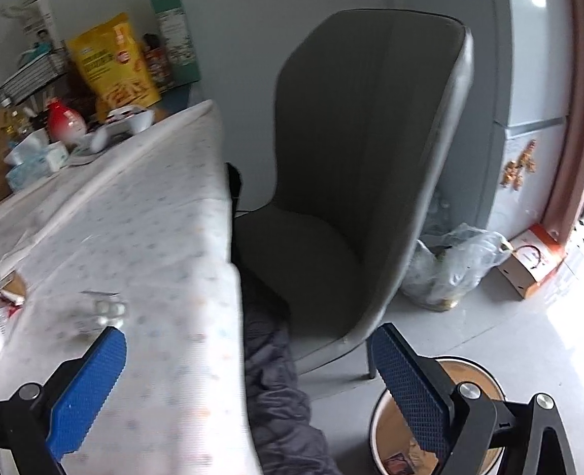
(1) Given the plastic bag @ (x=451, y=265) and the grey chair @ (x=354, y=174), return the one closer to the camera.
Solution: grey chair
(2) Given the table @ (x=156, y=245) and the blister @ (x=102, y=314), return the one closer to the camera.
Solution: blister
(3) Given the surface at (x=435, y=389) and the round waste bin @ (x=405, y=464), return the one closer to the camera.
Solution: surface at (x=435, y=389)
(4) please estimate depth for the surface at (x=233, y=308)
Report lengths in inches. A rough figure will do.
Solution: 10
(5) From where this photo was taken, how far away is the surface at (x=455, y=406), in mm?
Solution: 68
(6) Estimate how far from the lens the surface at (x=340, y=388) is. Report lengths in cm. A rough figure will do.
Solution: 82
